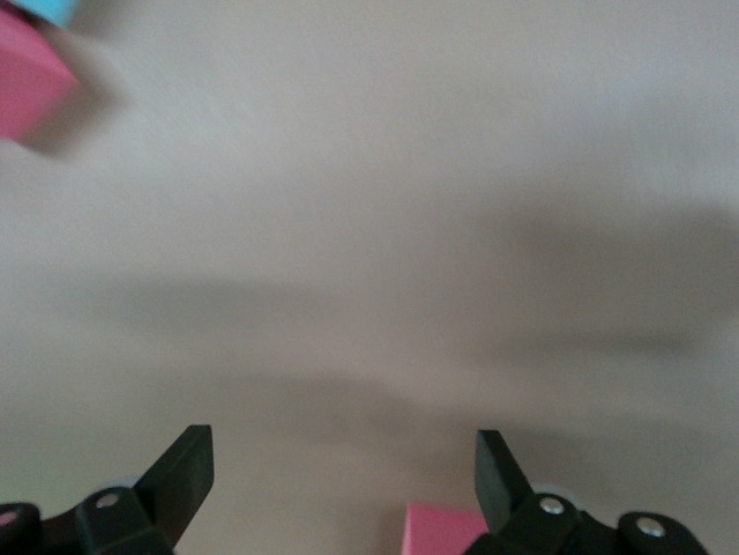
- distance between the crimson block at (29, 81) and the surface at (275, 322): 19.9 cm
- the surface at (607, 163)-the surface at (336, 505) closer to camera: The surface at (607, 163)
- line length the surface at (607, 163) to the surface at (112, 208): 30.3 cm
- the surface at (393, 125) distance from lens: 26.2 cm
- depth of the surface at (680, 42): 24.3 cm
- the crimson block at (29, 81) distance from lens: 25.9 cm
